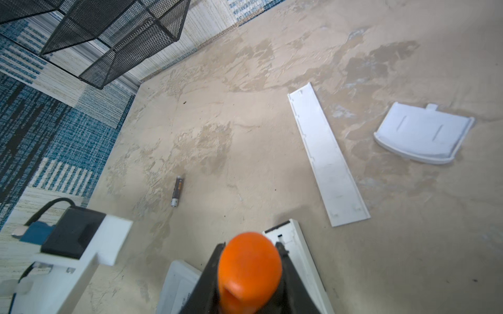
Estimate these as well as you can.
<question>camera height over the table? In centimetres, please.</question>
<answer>17.3 centimetres</answer>
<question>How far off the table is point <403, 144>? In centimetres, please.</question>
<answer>0.0 centimetres</answer>
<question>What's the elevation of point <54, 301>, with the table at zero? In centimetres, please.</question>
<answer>11.7 centimetres</answer>
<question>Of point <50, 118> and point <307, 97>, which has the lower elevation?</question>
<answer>Point <307, 97></answer>
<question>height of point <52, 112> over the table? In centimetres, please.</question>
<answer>12.6 centimetres</answer>
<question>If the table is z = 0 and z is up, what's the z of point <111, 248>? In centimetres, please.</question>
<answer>9.9 centimetres</answer>
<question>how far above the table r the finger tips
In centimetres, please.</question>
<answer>8.2 centimetres</answer>
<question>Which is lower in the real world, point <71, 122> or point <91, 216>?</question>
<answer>Point <71, 122></answer>
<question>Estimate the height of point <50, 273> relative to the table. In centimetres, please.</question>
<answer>12.1 centimetres</answer>
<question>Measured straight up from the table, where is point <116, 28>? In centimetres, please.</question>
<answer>12.0 centimetres</answer>
